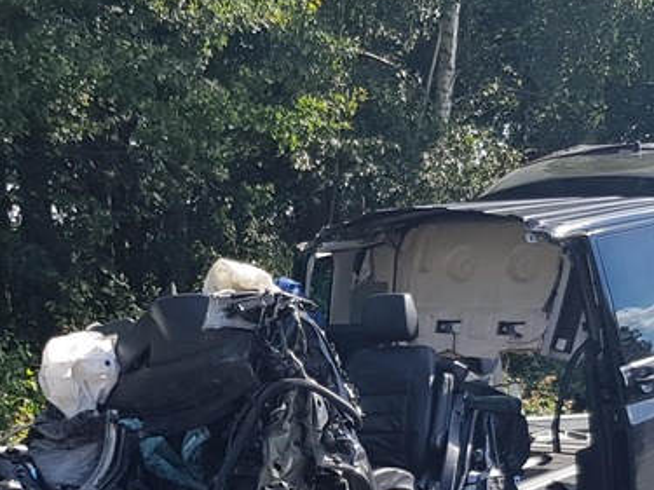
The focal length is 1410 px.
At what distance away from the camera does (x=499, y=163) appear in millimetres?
15199

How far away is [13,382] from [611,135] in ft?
37.7

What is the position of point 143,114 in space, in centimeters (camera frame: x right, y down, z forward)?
(-155, -111, 1194)

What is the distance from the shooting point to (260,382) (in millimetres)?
6121

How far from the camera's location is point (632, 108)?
21059mm

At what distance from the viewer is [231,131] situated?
1280 centimetres

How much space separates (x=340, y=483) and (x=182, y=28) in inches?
250

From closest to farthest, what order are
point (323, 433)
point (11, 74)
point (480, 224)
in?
point (323, 433)
point (480, 224)
point (11, 74)

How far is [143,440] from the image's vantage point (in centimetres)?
625

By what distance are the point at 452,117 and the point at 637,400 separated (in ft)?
30.4

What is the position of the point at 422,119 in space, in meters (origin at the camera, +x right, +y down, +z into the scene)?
(1.01, -1.32, 14.85)

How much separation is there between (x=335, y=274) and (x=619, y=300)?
1.91m

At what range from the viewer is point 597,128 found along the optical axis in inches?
782

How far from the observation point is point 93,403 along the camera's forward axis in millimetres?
6425

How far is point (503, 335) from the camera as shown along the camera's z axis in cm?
836

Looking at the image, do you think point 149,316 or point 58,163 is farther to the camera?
point 58,163

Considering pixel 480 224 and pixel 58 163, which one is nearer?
pixel 480 224

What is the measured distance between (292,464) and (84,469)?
2.98 ft

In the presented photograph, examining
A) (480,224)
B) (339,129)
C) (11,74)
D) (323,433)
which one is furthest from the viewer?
(339,129)

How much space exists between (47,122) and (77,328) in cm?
276

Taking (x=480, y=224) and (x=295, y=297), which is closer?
(x=295, y=297)

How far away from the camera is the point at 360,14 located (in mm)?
14131

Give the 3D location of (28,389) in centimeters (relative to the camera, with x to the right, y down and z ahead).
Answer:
(-256, 124, 1203)
